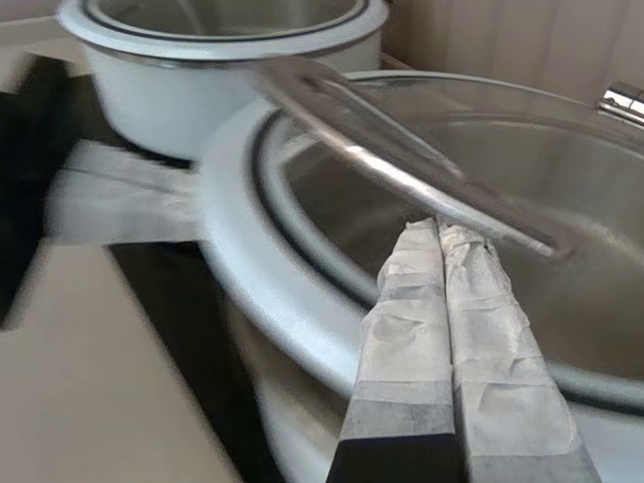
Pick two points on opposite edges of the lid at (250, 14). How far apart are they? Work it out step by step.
Actual size ≈ 31.9 cm
Endpoints: (58, 14), (387, 14)
Size in the image = 387 - 58 = 329 px
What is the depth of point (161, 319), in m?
0.386
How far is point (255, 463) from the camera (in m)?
0.305
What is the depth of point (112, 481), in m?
0.287
